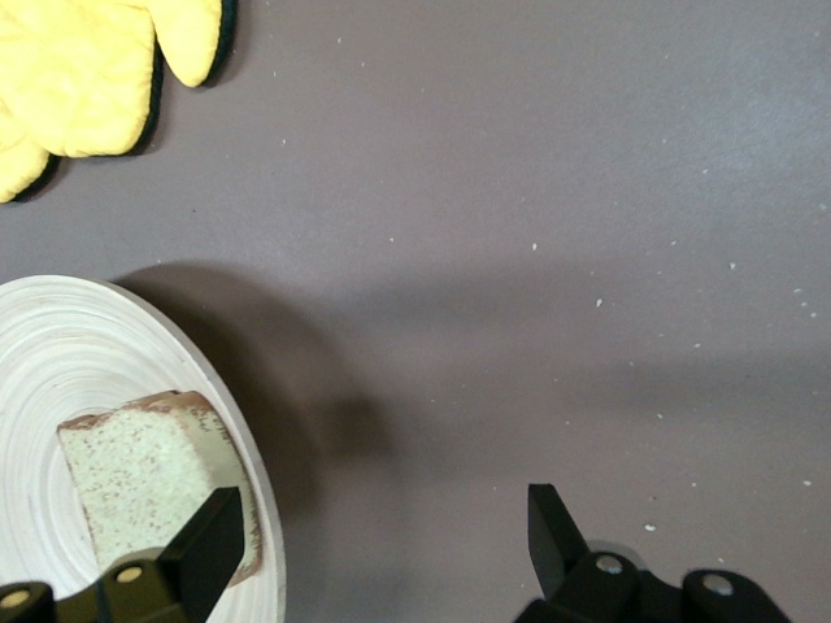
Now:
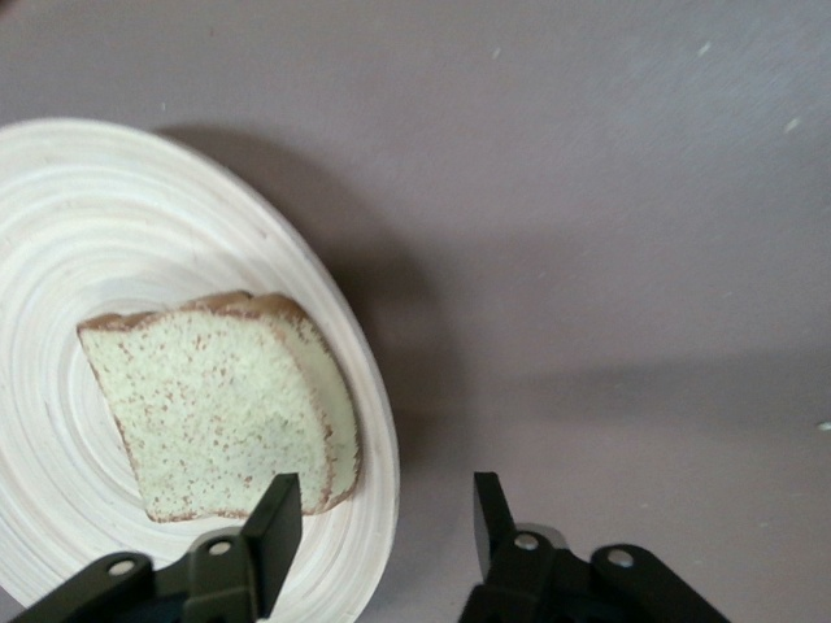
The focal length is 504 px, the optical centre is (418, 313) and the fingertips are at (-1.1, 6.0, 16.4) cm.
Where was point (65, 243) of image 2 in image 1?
[53, 363]
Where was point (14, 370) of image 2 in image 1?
[8, 466]
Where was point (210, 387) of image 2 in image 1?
[145, 474]
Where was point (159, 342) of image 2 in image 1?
[110, 436]
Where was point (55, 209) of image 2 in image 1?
[46, 337]
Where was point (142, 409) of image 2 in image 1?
[101, 497]
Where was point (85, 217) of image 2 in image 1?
[66, 343]
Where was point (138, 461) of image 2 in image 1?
[99, 545]
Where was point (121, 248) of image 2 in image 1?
[91, 367]
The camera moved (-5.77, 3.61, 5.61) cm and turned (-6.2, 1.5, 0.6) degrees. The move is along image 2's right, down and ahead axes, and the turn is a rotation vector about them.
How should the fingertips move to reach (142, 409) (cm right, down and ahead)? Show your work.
In image 1: (101, 497)
Lens distortion: small
With the camera's turn undone = (101, 497) rotated by (6.2, -1.5, -0.6) degrees = (95, 443)
Shift in x = 95 - 142 = -47 px
Pixels from centre = 95 - 418 = -323 px
Depth = (focal length * move right - pixels from centre * move ahead) / shift = (504 * (-5.77) - (-323) * 5.61) / (-47) = (-2908.08 - (-1812.03)) / (-47) = -1096.05 / (-47) = 23.3 cm
Right of the camera ≈ -12.9 cm
Down from the camera ≈ 4.5 cm
Offset = (right, down, depth) - fingertips = (-12.9, 4.5, 23.3) - (-1.1, 6.0, 16.4) = (-11.8, -1.5, 6.9) cm
If I closed now, would that point be between the fingertips? no
